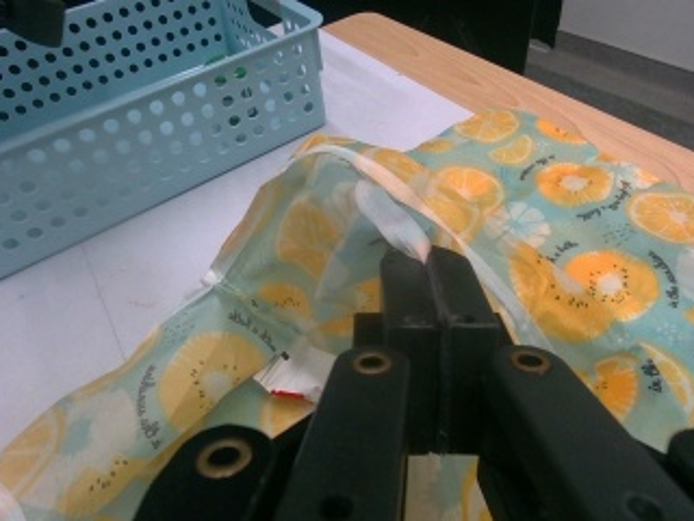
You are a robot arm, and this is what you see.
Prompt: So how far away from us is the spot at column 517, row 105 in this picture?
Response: It's 40.0 centimeters away.

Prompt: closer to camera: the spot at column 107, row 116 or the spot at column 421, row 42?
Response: The closer one is the spot at column 107, row 116.

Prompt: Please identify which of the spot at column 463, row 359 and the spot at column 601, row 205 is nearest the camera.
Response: It looks like the spot at column 463, row 359 is nearer.

